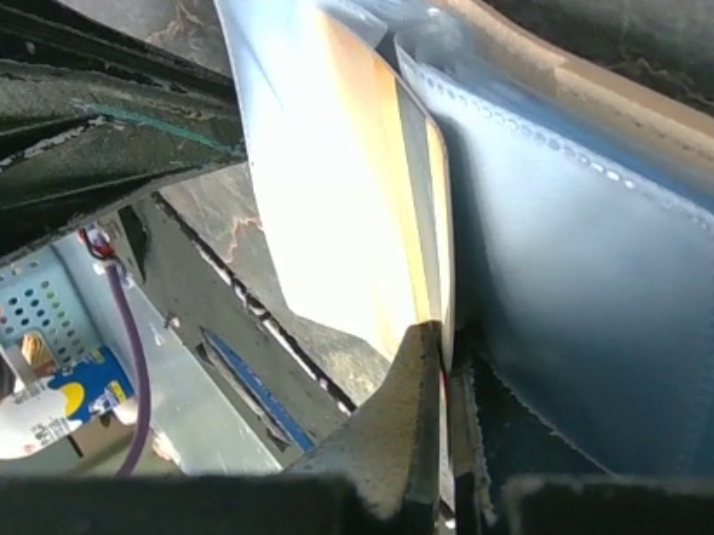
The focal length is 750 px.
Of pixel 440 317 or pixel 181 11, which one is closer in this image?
pixel 440 317

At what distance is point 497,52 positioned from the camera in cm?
10.0

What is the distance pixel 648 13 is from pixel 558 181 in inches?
0.91

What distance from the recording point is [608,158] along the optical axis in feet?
0.280

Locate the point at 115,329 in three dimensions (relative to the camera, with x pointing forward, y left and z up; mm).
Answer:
(703, 211, -55)

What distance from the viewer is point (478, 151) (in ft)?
0.343

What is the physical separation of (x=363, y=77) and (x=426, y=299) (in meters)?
0.044

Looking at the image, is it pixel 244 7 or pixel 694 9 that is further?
pixel 244 7

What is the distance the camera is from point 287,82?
0.489ft

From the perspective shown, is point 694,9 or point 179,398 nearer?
point 694,9

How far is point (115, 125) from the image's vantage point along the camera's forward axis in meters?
0.167

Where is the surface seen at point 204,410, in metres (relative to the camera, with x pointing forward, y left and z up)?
(0.479, 0.091, -0.088)

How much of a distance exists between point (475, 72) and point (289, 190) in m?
0.077

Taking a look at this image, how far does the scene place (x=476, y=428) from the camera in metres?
0.091

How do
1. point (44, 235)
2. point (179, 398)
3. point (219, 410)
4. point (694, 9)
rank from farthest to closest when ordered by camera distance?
1. point (179, 398)
2. point (219, 410)
3. point (44, 235)
4. point (694, 9)

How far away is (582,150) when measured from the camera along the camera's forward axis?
0.289 ft

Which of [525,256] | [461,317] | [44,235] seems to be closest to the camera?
[525,256]

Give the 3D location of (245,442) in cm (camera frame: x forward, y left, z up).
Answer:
(41.8, 5.8, -9.4)

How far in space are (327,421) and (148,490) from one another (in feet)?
0.807

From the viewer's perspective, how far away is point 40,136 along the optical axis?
16.6cm

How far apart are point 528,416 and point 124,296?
1.467 ft

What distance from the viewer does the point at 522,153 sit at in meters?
0.097

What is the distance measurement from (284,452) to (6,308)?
0.526 metres
